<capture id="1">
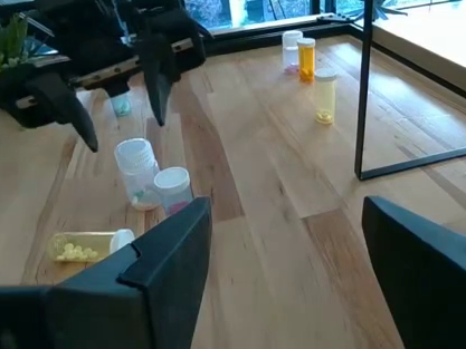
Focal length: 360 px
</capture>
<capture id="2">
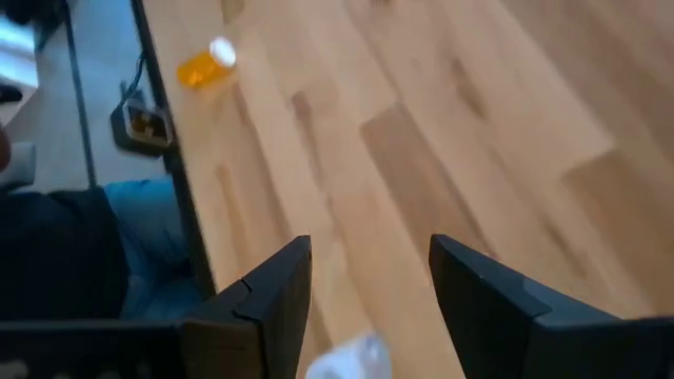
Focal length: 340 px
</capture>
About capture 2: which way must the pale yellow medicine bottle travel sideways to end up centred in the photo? right
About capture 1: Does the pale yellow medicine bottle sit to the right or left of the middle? right
